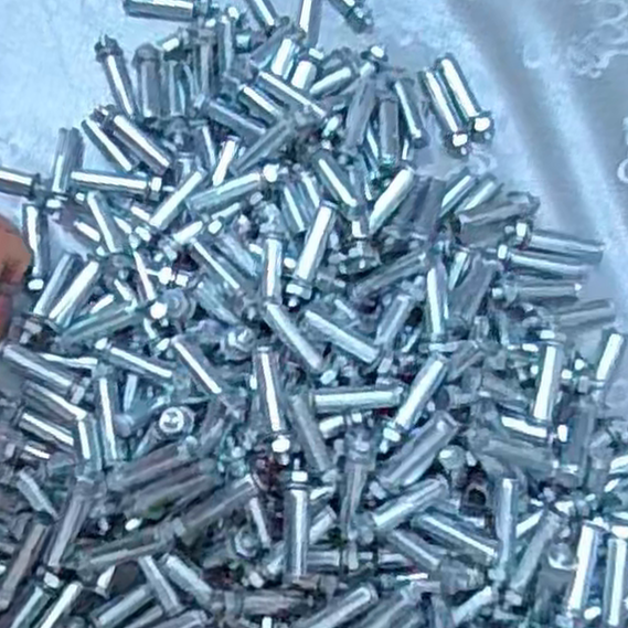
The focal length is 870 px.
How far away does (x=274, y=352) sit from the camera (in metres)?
0.434

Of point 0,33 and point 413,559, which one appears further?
point 0,33

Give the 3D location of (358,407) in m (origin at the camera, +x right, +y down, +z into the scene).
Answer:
(0.021, 0.045, 0.433)

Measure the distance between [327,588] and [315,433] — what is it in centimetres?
7.8

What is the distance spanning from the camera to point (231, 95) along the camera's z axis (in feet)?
1.518

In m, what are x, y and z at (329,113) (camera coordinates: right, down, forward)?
(0.008, -0.109, 0.465)

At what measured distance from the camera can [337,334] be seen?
432 millimetres

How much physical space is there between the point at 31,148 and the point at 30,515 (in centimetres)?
19.9

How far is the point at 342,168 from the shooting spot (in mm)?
456

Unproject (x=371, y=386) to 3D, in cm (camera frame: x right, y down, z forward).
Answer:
(2.8, 3.5, 43.7)

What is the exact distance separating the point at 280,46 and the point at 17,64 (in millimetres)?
156

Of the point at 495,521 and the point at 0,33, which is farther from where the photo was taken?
the point at 0,33

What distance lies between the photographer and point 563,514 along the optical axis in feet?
1.451

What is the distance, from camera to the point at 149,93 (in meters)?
0.484

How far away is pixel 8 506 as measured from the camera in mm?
452

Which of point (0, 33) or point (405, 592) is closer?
point (405, 592)

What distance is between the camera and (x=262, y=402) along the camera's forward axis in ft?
1.446

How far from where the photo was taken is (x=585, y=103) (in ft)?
1.658

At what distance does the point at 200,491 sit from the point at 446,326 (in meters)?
0.147

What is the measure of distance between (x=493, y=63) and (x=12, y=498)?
0.357 meters

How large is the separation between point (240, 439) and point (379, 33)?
24.9 centimetres
